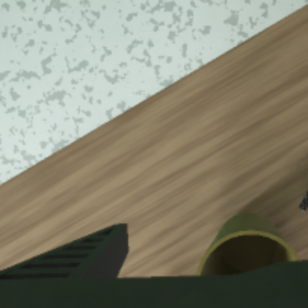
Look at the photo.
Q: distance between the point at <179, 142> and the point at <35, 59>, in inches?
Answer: 5.5 inches
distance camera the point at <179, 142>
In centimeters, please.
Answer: 38.7 centimeters
